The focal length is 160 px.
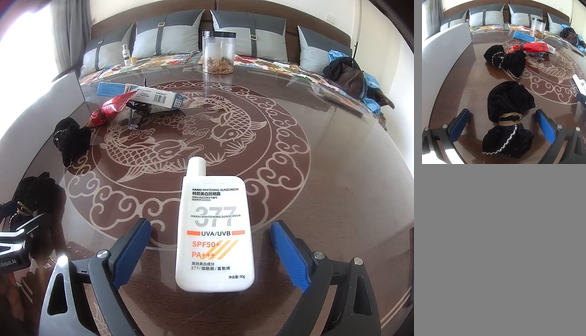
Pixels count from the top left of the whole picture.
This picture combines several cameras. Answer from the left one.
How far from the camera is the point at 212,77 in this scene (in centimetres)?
32.0

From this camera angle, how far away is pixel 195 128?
19.3 centimetres

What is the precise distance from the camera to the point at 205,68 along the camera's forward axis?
1.134 feet

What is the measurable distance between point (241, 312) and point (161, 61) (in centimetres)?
107.3

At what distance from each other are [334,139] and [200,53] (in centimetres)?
105.8

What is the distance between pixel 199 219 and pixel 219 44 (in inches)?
15.37

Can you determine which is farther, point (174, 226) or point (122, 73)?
point (122, 73)

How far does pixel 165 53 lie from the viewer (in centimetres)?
86.6

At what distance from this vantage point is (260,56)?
2.780ft

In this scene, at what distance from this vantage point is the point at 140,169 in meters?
0.152

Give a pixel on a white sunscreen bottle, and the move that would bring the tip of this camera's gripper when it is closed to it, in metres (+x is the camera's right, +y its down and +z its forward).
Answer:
(215,233), offset (0.002, -0.001, -0.033)

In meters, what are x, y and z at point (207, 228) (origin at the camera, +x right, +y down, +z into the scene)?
(-0.002, 0.033, 0.099)

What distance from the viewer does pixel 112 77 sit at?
40.9 centimetres

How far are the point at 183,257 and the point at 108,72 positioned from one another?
1.254 meters

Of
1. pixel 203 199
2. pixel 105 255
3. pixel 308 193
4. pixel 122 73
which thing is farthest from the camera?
pixel 122 73

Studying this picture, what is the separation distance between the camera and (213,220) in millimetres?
102

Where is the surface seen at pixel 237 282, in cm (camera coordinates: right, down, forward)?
(1.6, 6.0, 7.6)
